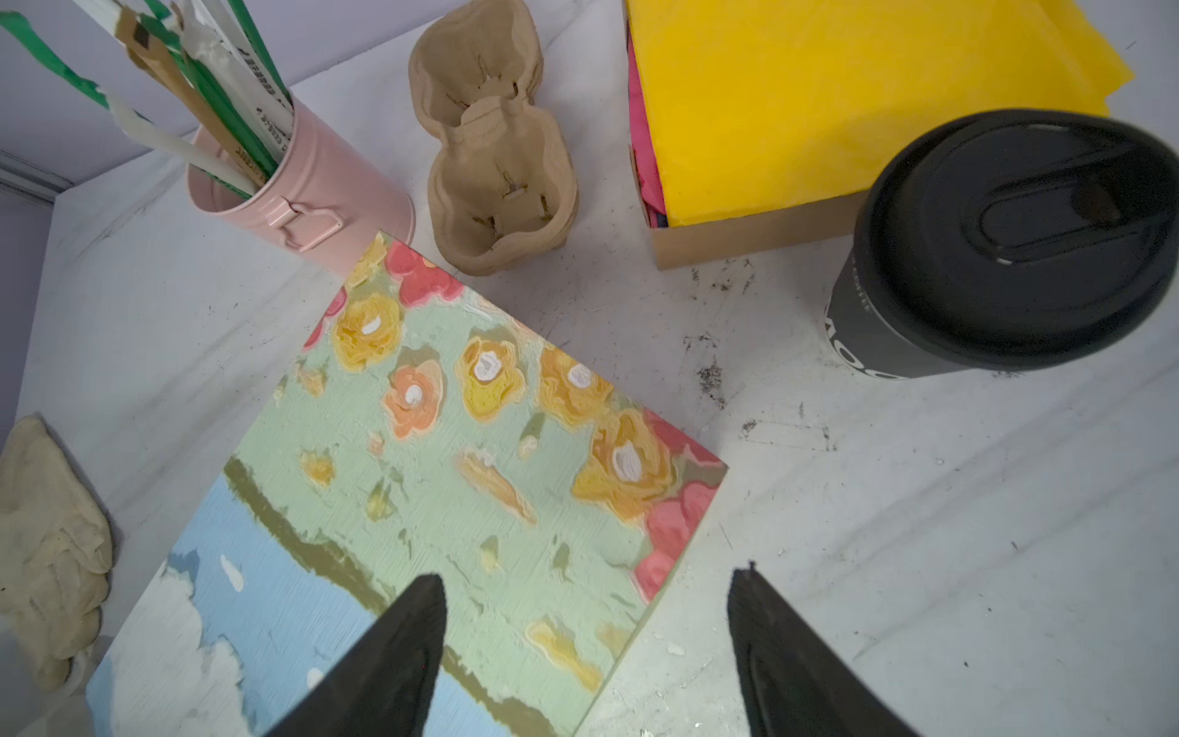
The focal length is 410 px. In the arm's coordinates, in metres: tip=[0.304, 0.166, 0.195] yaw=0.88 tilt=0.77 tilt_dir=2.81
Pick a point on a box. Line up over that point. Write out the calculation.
Box: at (734, 240)
Spot straight below the gripper: (636, 542)
Error right in the image ≈ 0.051 m
Error up in the image ≈ 0.155 m
Image right, in the arm's axes = (cos(yaw), sin(yaw)) = (cos(0.88), sin(0.88)) = (0.637, 0.771)
Image up, in the arm's axes = (-sin(yaw), cos(yaw)) = (-0.771, 0.637)
Move = error right × image right + error up × image up = 0.051 × (0.637, 0.771) + 0.155 × (-0.771, 0.637) = (-0.087, 0.138) m
New position = tip + move = (0.304, 0.166) + (-0.087, 0.138) = (0.217, 0.304) m
Distance to move = √((-0.087)² + 0.138²) = 0.163 m
Lined up before the move (within 0.02 m)? 0.163 ≥ 0.02, so no
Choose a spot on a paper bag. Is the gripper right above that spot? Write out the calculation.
Paper bag: at (447, 447)
Spot straight below the gripper: (636, 542)
Error right in the image ≈ -0.083 m
Error up in the image ≈ 0.033 m
Image right, in the arm's axes = (cos(yaw), sin(yaw)) = (cos(0.88), sin(0.88)) = (0.637, 0.771)
Image up, in the arm's axes = (-sin(yaw), cos(yaw)) = (-0.771, 0.637)
Move = error right × image right + error up × image up = -0.083 × (0.637, 0.771) + 0.033 × (-0.771, 0.637) = (-0.078, -0.043) m
New position = tip + move = (0.304, 0.166) + (-0.078, -0.043) = (0.226, 0.123) m
Distance to move = √((-0.078)² + (-0.043)²) = 0.089 m
Lined up (within 0.02 m)? 0.089 ≥ 0.02, so no
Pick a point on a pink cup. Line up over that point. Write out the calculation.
Pink cup: at (332, 191)
Spot straight below the gripper: (636, 542)
Error right in the image ≈ -0.208 m
Error up in the image ≈ 0.199 m
Image right, in the arm's axes = (cos(yaw), sin(yaw)) = (cos(0.88), sin(0.88)) = (0.637, 0.771)
Image up, in the arm's axes = (-sin(yaw), cos(yaw)) = (-0.771, 0.637)
Move = error right × image right + error up × image up = -0.208 × (0.637, 0.771) + 0.199 × (-0.771, 0.637) = (-0.286, -0.034) m
New position = tip + move = (0.304, 0.166) + (-0.286, -0.034) = (0.018, 0.132) m
Distance to move = √((-0.286)² + (-0.034)²) = 0.288 m
Lined up before the move (within 0.02 m)? 0.288 ≥ 0.02, so no
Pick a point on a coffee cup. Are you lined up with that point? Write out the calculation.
Coffee cup: at (894, 332)
Spot straight below the gripper: (636, 542)
Error right in the image ≈ 0.101 m
Error up in the image ≈ 0.073 m
Image right, in the arm's axes = (cos(yaw), sin(yaw)) = (cos(0.88), sin(0.88)) = (0.637, 0.771)
Image up, in the arm's axes = (-sin(yaw), cos(yaw)) = (-0.771, 0.637)
Move = error right × image right + error up × image up = 0.101 × (0.637, 0.771) + 0.073 × (-0.771, 0.637) = (0.008, 0.124) m
New position = tip + move = (0.304, 0.166) + (0.008, 0.124) = (0.312, 0.290) m
Distance to move = √(0.008² + 0.124²) = 0.124 m
Lined up (within 0.02 m)? 0.124 ≥ 0.02, so no
